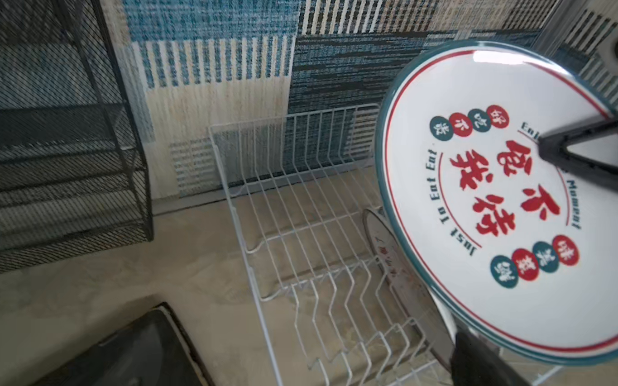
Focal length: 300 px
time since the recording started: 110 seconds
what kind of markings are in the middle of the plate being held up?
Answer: red chinese characters
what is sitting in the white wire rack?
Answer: a plate
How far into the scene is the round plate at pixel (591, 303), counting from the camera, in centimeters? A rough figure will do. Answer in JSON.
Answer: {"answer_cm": 19}
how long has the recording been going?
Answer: 110 seconds
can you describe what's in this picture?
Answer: a black gripper holds a white plate with red and teal designs over a white wire rack that has another plate in it, with a black mesh organizer off to the left and a blue and cream woven-looking backdrop behind.
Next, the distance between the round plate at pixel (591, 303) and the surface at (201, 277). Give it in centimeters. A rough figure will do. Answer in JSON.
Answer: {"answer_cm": 42}
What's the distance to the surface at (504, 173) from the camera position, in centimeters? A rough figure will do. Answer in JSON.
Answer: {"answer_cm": 21}
